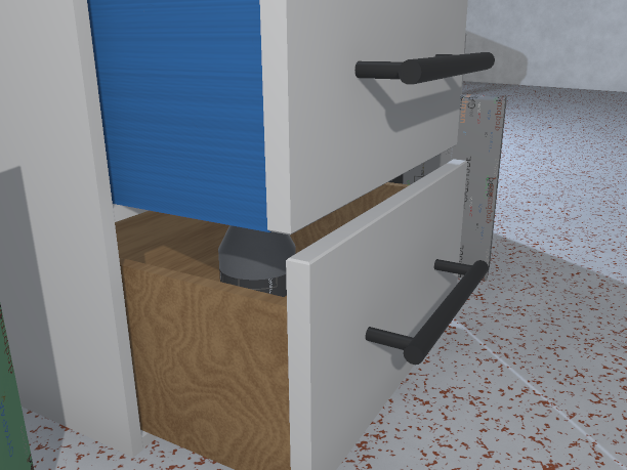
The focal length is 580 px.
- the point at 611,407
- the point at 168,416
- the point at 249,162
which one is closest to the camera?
the point at 249,162

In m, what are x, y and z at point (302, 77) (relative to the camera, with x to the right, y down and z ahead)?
(-0.004, -0.064, 0.237)

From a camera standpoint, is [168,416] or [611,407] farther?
[611,407]

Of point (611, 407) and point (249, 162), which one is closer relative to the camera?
point (249, 162)

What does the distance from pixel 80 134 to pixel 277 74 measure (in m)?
0.11

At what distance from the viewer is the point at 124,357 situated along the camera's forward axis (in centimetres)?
31.7

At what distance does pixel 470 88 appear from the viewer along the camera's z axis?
8.759ft

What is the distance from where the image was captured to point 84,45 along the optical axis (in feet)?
0.87

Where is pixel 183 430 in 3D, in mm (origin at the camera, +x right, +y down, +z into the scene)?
(-73, 111, 327)

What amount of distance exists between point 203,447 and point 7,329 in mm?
149

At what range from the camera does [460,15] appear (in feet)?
1.34

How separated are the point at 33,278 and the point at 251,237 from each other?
128mm

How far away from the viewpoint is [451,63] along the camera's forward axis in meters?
0.29

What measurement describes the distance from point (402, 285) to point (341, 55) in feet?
0.51

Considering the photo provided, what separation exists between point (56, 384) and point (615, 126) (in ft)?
5.17

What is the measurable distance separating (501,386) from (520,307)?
135 mm

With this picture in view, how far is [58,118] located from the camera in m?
0.28

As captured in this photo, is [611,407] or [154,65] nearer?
[154,65]

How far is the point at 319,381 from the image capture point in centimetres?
27.5

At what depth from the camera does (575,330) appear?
1.567 feet

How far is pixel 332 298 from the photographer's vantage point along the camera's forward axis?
0.896ft

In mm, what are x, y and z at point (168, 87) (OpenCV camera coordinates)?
(-65, -66, 261)

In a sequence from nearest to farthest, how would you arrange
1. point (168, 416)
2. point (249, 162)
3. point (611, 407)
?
point (249, 162) → point (168, 416) → point (611, 407)
